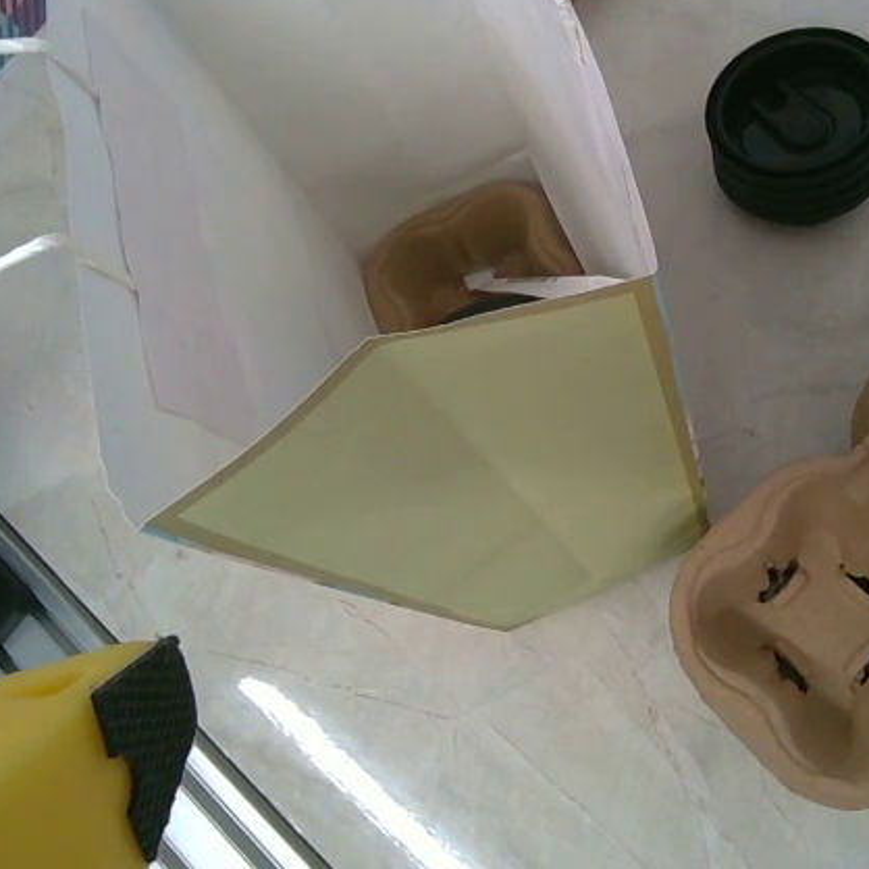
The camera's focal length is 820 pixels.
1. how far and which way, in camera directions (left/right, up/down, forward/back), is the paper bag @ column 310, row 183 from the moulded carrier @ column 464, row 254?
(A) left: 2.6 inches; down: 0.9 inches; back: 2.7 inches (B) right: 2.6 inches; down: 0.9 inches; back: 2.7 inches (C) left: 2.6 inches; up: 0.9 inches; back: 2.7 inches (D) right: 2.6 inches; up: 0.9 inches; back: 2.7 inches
C
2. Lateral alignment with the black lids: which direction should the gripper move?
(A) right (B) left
A
